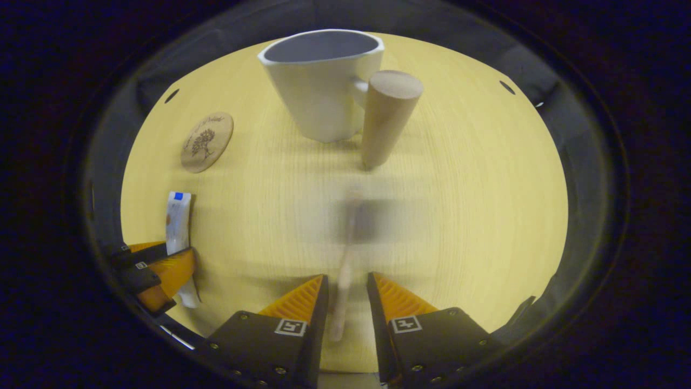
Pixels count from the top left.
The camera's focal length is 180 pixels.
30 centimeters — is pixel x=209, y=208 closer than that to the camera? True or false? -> true
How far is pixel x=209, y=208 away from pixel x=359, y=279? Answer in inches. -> My estimate is 6.3 inches.
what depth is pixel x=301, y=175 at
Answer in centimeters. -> I'd say 14.5 centimeters.
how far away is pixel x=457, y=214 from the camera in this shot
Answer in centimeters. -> Depth: 13.9 centimeters.
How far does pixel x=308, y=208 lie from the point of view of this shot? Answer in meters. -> Approximately 0.140 meters.
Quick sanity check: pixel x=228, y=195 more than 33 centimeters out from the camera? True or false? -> false
